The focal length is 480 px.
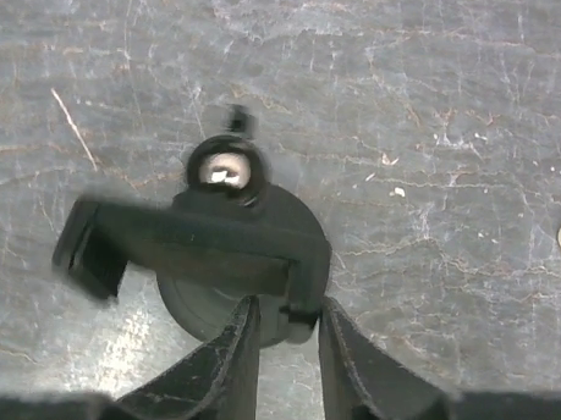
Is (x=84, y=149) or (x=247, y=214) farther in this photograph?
(x=84, y=149)

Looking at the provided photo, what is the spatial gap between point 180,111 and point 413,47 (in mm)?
181

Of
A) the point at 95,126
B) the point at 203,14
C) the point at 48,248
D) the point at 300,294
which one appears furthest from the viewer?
the point at 203,14

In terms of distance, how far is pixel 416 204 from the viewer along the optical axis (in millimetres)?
334

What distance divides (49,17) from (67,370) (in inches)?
9.94

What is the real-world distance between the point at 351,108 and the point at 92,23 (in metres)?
0.200

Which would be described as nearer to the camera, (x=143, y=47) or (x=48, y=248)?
(x=48, y=248)

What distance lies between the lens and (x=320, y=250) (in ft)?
0.437

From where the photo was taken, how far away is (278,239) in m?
0.132

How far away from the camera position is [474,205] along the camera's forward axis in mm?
335

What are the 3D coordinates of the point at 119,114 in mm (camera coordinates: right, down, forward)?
(-113, -67, 344)

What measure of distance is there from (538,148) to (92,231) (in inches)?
12.94

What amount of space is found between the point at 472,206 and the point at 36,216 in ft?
0.983

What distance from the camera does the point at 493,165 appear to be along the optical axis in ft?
1.128

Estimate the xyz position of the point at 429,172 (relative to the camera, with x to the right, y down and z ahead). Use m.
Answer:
(0.107, -0.026, 0.341)

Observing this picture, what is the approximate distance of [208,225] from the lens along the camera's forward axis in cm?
13.3

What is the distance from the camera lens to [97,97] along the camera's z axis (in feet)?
1.138

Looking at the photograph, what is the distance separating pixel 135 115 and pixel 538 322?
315 millimetres

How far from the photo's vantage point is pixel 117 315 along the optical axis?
0.308 m

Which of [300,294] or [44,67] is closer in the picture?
[300,294]

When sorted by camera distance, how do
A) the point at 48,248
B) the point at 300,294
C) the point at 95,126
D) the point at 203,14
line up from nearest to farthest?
1. the point at 300,294
2. the point at 48,248
3. the point at 95,126
4. the point at 203,14

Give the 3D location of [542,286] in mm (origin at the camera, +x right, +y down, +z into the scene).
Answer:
(182, 53, 322)

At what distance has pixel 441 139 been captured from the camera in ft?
1.141
